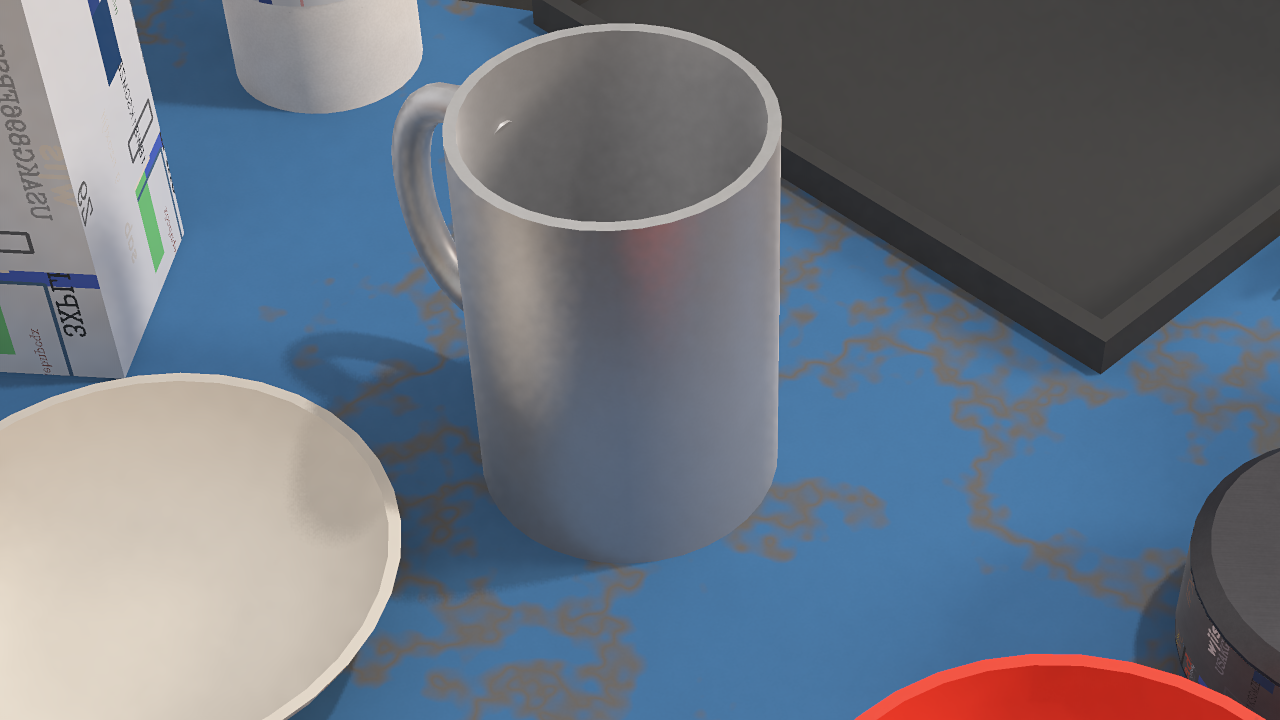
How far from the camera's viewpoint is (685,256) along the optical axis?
1.575ft

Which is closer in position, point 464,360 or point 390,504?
point 390,504

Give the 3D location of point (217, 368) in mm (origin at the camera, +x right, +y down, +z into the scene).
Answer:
(-116, 2, 601)

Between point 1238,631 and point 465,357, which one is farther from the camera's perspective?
point 465,357

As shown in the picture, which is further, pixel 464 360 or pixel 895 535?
pixel 464 360

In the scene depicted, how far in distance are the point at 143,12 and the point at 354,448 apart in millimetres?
250

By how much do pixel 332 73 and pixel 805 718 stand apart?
0.272 metres

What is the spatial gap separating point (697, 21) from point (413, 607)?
251 millimetres

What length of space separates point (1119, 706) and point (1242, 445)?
128 millimetres

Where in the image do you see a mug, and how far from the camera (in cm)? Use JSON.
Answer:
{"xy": [610, 314], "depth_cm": 48.7}

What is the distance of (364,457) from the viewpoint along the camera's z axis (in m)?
0.539

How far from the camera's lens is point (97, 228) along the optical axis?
1.875 feet

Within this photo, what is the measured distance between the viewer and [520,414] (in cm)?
52.1

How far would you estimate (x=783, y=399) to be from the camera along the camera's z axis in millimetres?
585

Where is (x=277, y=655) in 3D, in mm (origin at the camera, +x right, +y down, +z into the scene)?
(-86, 70, 522)

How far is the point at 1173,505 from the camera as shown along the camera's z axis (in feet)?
1.812

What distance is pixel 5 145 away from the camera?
545 millimetres

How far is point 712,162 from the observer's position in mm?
541
